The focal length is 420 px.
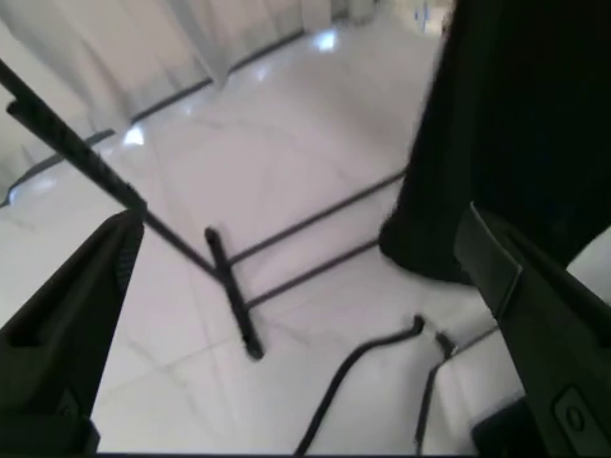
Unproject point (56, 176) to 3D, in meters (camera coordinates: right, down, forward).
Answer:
(-0.921, -0.196, 1.450)

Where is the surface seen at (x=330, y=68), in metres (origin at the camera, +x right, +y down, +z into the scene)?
(0.083, -0.548, 1.422)

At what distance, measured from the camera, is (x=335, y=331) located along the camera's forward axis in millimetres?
1028

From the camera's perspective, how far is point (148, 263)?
1214mm

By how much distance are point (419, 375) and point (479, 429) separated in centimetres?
27.8

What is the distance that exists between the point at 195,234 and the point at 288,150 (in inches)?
15.35

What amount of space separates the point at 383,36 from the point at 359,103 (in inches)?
11.84

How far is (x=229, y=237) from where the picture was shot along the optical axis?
1.204 m

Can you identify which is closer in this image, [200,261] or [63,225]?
[200,261]

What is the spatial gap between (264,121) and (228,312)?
2.129ft

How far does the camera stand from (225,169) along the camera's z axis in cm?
131.9

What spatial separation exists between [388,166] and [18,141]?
127.3cm

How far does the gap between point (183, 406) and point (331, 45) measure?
125.2cm

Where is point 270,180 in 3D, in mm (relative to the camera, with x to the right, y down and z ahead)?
(-108, -149, 1267)

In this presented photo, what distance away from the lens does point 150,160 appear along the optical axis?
4.597 feet

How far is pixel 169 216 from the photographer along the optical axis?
4.204 ft

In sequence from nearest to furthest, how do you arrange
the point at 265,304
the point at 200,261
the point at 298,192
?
1. the point at 200,261
2. the point at 265,304
3. the point at 298,192

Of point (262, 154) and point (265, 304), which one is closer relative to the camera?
point (265, 304)

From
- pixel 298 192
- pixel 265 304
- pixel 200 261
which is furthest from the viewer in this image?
pixel 298 192

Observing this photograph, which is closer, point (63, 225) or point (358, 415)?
point (358, 415)

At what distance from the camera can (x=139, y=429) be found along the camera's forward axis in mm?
1005

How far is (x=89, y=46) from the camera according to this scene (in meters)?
1.258

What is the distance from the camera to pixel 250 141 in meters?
1.350
